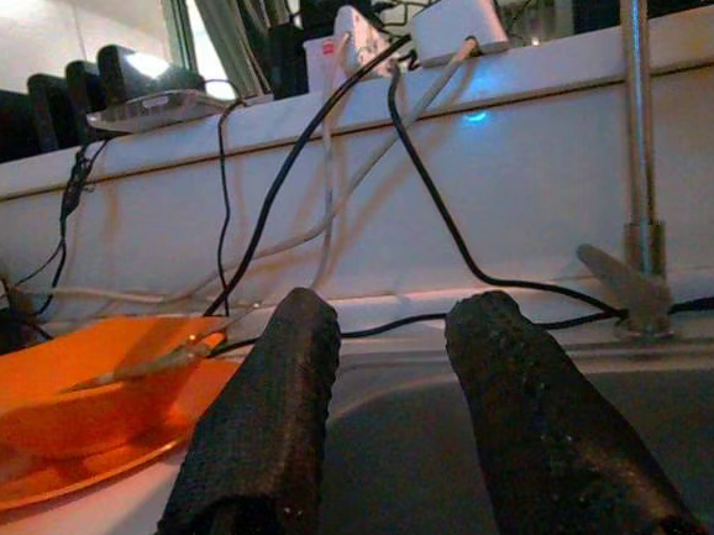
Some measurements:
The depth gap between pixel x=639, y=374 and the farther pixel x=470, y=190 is 9.8 centimetres.
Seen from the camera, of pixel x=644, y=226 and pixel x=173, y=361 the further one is pixel x=644, y=226.
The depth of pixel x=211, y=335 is 35.4 centimetres.
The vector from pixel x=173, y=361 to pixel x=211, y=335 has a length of 5.5 centimetres.
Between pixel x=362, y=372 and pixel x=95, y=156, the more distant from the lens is pixel x=95, y=156.
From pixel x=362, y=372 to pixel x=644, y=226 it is 24.4 centimetres.
